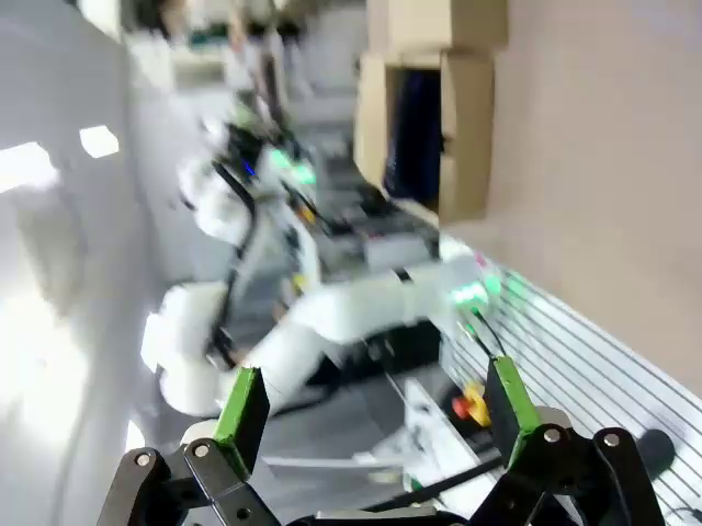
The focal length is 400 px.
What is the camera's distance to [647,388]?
465mm

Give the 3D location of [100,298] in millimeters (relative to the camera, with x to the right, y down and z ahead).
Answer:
(-2126, 234, 2919)

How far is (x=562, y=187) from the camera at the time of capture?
421 mm

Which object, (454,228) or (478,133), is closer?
(478,133)

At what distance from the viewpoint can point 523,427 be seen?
0.09 metres

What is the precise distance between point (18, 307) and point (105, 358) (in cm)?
123.2

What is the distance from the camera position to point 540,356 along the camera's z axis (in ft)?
2.33

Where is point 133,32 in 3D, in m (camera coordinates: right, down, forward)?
(-2.804, -3.071, 3.934)

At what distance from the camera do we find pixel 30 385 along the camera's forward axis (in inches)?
63.04

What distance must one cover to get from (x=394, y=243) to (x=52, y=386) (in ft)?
7.66

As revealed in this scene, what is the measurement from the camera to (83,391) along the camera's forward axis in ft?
7.32

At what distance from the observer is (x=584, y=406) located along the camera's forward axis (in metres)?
0.60

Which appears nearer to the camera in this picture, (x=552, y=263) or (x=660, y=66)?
(x=660, y=66)

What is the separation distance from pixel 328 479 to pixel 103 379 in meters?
1.98

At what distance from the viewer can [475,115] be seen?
49.6 cm

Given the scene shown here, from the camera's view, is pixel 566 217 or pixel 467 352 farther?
pixel 467 352

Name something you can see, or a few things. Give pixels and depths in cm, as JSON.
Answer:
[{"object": "box", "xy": [455, 119], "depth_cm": 49.0}]

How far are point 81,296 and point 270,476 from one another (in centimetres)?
207.4
